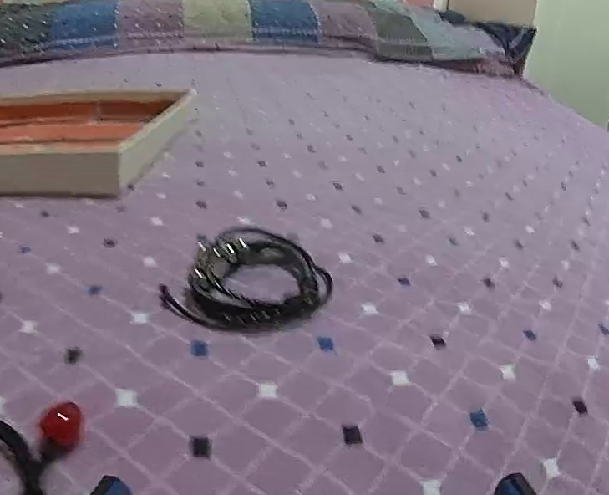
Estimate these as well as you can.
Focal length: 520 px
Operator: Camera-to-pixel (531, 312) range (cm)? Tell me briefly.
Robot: Depth: 26.1 centimetres.
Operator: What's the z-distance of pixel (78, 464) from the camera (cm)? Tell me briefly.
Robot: 14.9 centimetres or so.
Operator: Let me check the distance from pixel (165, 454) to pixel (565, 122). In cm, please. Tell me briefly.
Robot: Estimated: 99.6 centimetres.
